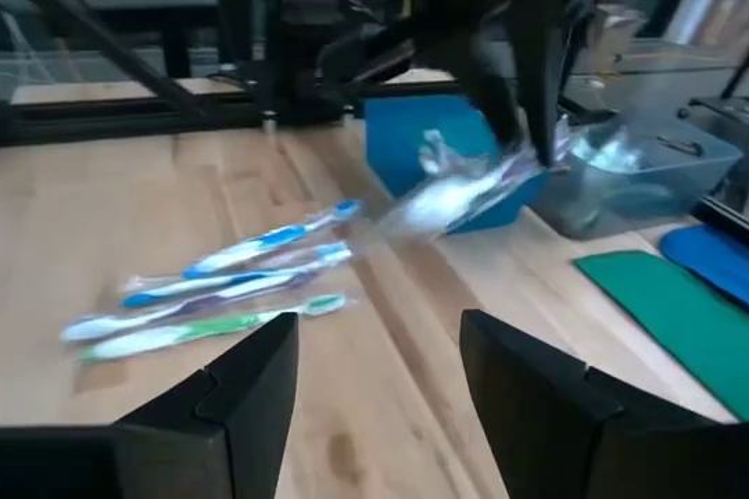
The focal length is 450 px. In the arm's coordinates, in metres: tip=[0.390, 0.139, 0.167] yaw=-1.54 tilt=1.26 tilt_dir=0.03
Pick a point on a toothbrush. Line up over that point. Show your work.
Toothbrush: pixel (149, 340)
Spot straight below the gripper: below the picture
Gap right in the picture ≈ -0.145 m
Gap up in the picture ≈ 0.130 m
Picture right, in the arm's axes = (cos(yaw), sin(yaw)) = (cos(-1.54), sin(-1.54)) = (0.031, -1.000)
Picture up, in the arm's axes = (-sin(yaw), cos(yaw)) = (1.000, 0.031)
Move = gap right × picture right + gap up × picture up = -0.145 × (0.031, -1.000) + 0.130 × (1.000, 0.031) = (0.126, 0.149) m
Target = tip + move = (0.390, 0.139) + (0.126, 0.149) = (0.516, 0.288) m
Distance to move = √(0.126² + 0.149²) = 0.195 m
Already lined up (within 0.02 m)? 0.195 ≥ 0.02, so no
